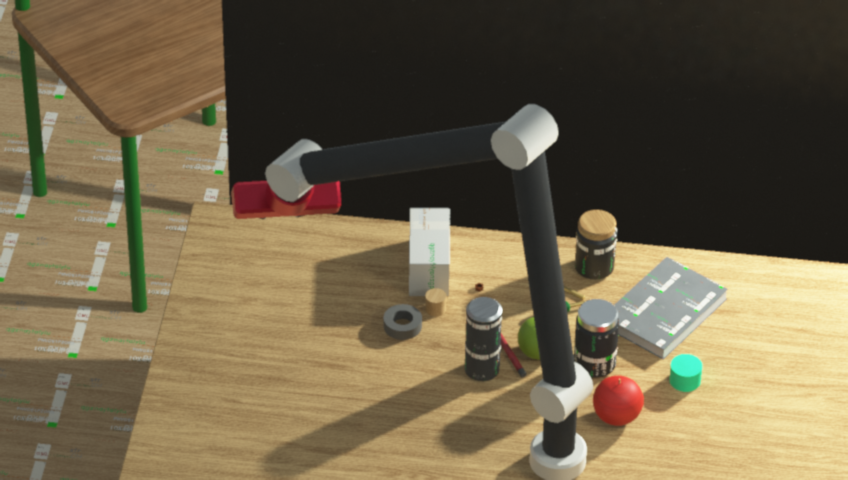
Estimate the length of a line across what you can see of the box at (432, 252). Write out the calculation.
True size ≈ 6.0 cm
Edges: (410, 252), (449, 252)
Size in pixels = 449 − 410 = 39 px
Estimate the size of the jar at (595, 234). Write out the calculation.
True size ≈ 10.9 cm
Edges: (593, 279), (597, 210)
Size in pixels = √((597 − 593)² + (279 − 210)²) = 69 px
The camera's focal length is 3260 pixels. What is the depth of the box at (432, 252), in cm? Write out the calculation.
Distance = focal length × true size ÷ size in pixels = 3260 × 6.0 ÷ 39 = 501.5 cm
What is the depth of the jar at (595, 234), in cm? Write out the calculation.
Distance = focal length × true size ÷ size in pixels = 3260 × 10.9 ÷ 69 = 515.0 cm
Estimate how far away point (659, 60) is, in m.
5.31
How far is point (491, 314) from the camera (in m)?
4.82
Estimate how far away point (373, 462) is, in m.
4.78
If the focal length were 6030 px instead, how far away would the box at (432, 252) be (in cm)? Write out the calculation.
Distance = focal length × true size ÷ size in pixels = 6030 × 6.0 ÷ 39 = 927.7 cm
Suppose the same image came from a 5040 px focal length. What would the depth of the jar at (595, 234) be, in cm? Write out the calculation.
Distance = focal length × true size ÷ size in pixels = 5040 × 10.9 ÷ 69 = 796.2 cm
